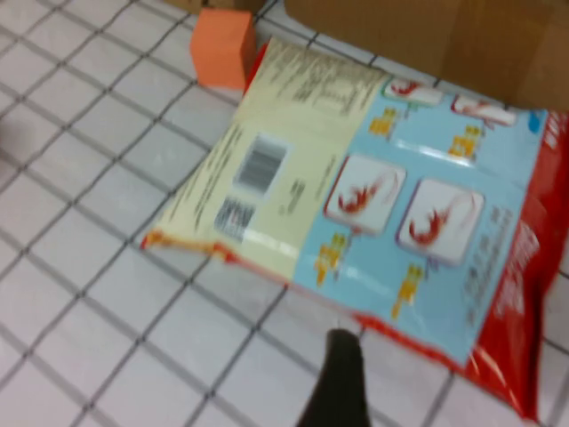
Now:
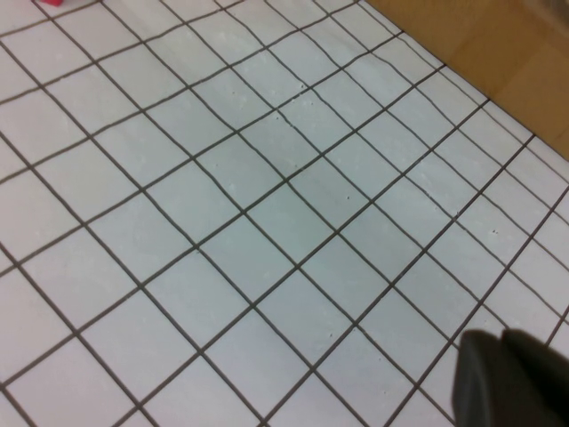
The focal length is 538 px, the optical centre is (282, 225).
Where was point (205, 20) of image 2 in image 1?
[138, 144]
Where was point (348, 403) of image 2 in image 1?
out of view
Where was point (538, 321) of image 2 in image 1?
out of view
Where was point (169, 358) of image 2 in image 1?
out of view
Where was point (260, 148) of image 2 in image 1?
[221, 289]
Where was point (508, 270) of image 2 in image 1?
out of view
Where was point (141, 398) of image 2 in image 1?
out of view
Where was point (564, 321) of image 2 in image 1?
out of view
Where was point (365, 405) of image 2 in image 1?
out of view
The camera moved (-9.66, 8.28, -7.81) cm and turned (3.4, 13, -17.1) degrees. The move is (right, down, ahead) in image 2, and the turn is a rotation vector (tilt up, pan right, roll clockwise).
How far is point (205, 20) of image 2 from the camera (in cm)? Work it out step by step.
Same point in image 1: (138, 144)
Lens distortion: small
With the camera's turn undone = (138, 144) rotated by (-3.4, -13, 17.1) degrees = (29, 110)
Shift in x = 29 - 205 = -176 px
Pixels from centre = 29 - 282 = -253 px
Depth = (focal length · move right - pixels from centre · move ahead) / shift = (538 · (-9.66) - (-253) · (-7.81)) / (-176) = (-5197.08 - 1975.93) / (-176) = -7173.01 / (-176) = 40.8 cm
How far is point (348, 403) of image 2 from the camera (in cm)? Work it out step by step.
Same point in image 1: out of view, so can't triangulate
Estimated depth ≈ 28.8 cm
